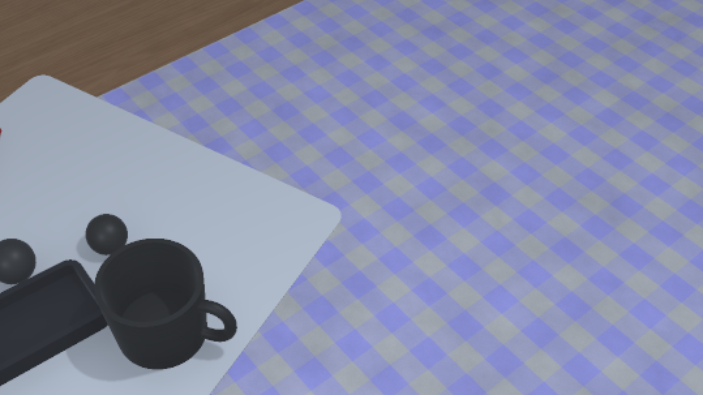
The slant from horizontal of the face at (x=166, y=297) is 2°.
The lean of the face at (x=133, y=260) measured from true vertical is 3°.
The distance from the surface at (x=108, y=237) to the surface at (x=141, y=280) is 5.5 cm.
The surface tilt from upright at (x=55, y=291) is 89°.
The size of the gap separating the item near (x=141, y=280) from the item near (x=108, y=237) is 4.7 cm.
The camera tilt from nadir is 42°.
